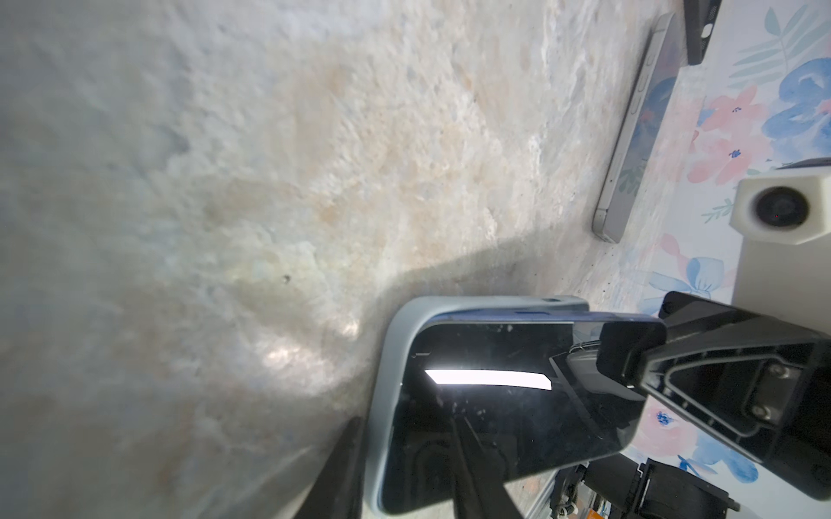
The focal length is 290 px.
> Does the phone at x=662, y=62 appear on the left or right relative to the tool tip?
right
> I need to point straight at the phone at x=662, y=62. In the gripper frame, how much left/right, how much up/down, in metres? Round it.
0.19 m right, then 0.12 m up
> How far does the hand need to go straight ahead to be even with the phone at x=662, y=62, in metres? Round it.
0.18 m
